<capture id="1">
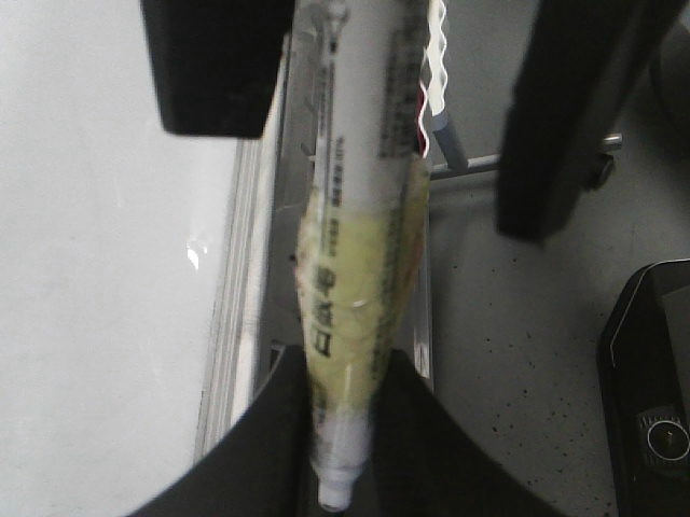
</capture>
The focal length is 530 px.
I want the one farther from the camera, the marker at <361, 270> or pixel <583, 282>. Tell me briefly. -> Pixel <583, 282> is more distant.
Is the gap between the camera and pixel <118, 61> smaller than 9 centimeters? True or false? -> False
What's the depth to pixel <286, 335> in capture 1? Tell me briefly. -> Depth: 20.7 centimeters.
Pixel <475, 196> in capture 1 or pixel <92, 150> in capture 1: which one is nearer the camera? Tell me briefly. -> That's pixel <92, 150> in capture 1.
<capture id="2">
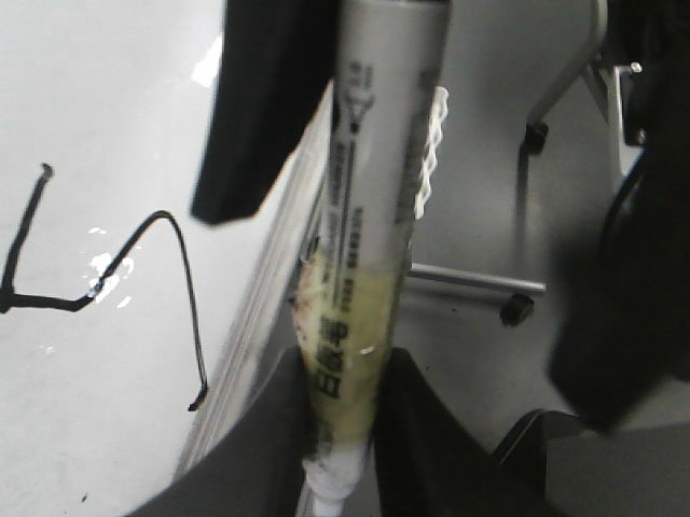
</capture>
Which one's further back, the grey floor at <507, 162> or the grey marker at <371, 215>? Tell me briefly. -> The grey floor is the farther one.
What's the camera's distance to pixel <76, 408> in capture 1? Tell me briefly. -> I'd estimate 17.4 centimeters.
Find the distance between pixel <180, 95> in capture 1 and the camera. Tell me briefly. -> Approximately 8.8 centimeters.
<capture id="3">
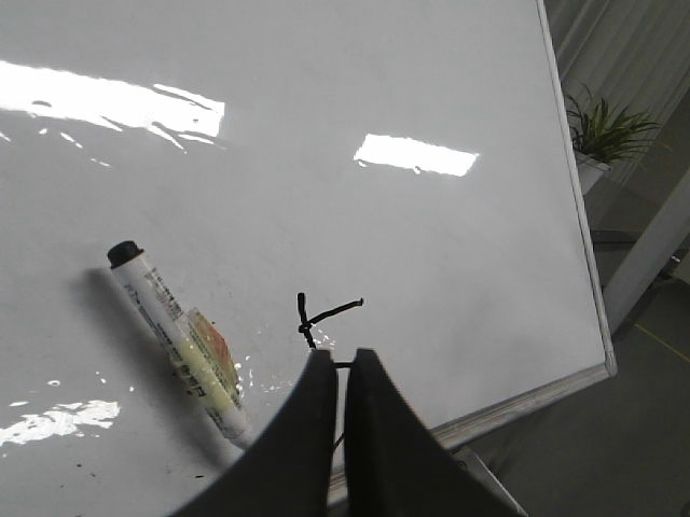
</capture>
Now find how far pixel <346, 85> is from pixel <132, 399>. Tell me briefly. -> Straight line: 24.7 centimeters.
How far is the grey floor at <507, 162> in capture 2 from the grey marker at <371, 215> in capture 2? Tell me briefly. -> My estimate is 139.3 centimeters.
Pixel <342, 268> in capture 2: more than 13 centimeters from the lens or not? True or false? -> False
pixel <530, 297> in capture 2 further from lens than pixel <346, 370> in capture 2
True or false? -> True
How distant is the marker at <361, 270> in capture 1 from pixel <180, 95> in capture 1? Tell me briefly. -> ~4.2 centimeters
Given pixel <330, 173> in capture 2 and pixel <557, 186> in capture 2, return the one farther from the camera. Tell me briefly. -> Pixel <557, 186> in capture 2 is farther.
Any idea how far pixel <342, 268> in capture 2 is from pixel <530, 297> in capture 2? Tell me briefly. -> Best guess: 117.4 centimeters.
